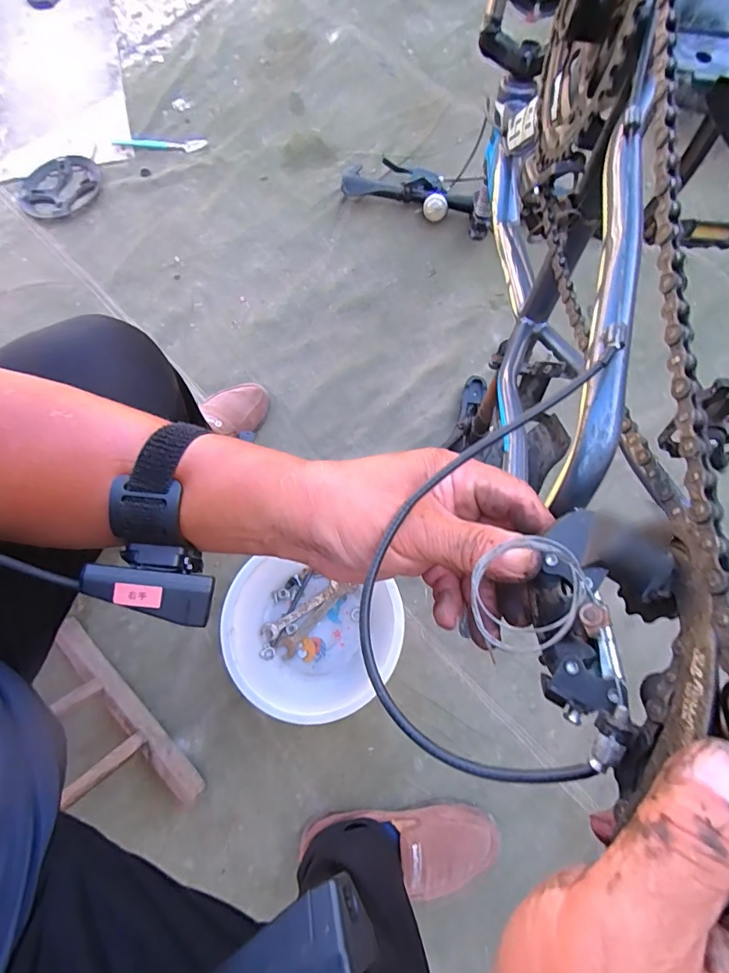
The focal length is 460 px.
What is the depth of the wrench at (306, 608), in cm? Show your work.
Edges: (265, 639), (346, 584)
Actual size across the line of sight ~ 15.3 cm
Size in the image = sqrt((346 - 265)**2 + (639 - 584)**2) = 98 px
Depth = focal length * actual size / size in the image = 460 * 15.3 / 98 = 71.8 cm
